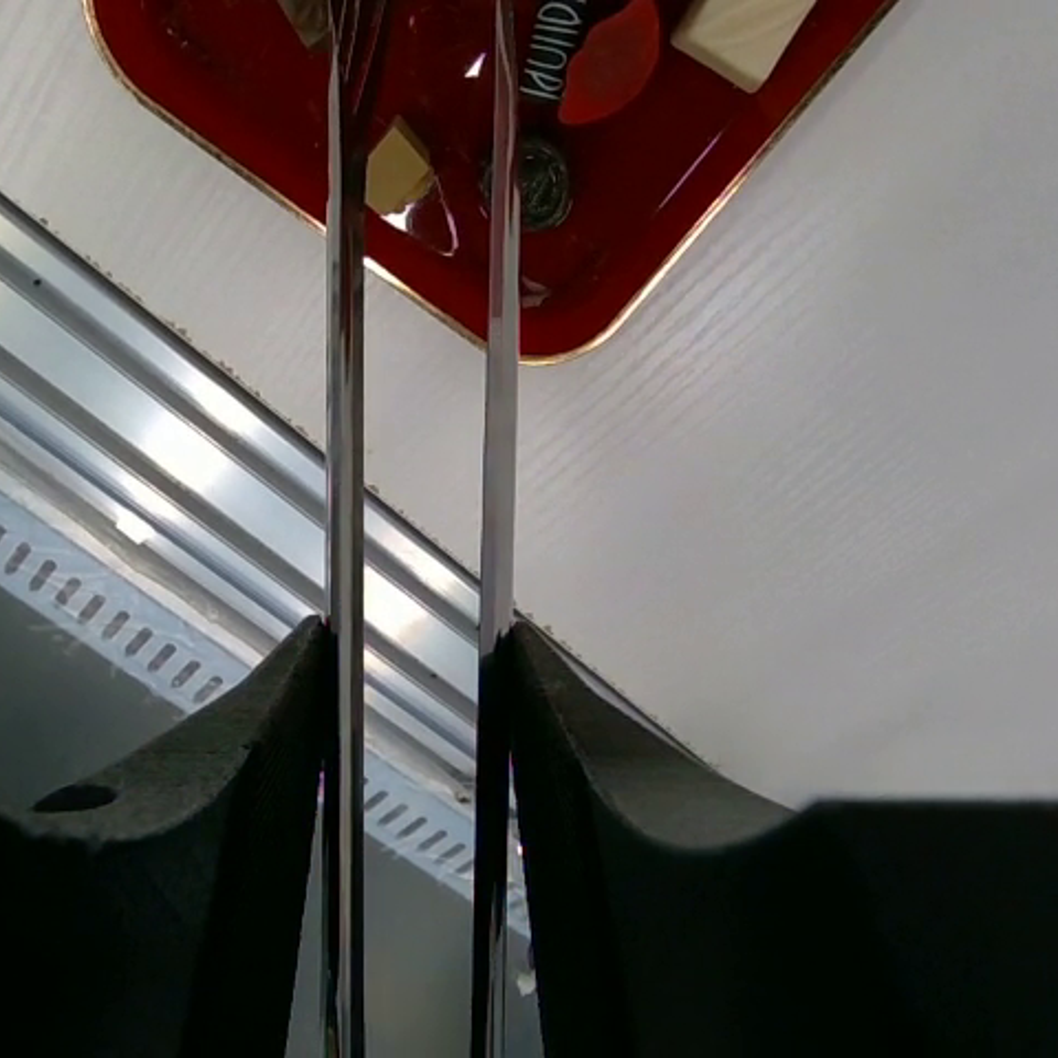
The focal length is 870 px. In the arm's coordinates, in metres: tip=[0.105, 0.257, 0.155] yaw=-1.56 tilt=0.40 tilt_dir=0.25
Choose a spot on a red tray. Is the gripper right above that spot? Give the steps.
Red tray: at (221, 67)
Spot straight below the gripper: (468, 375)
Gap right in the image ~ -0.070 m
Gap up in the image ~ 0.087 m
Image right, in the arm's axes = (cos(yaw), sin(yaw)) = (cos(-1.56), sin(-1.56)) = (0.011, -1.000)
Image up, in the arm's axes = (-sin(yaw), cos(yaw)) = (1.000, 0.011)
Move = gap right * image right + gap up * image up = -0.070 * (0.011, -1.000) + 0.087 * (1.000, 0.011) = (0.086, 0.071) m
Goal = tip + move = (0.105, 0.257) + (0.086, 0.071) = (0.191, 0.328) m
Length of the move = sqrt(0.086**2 + 0.071**2) = 0.112 m
Lined up (within 0.02 m)? 0.112 >= 0.02, so no
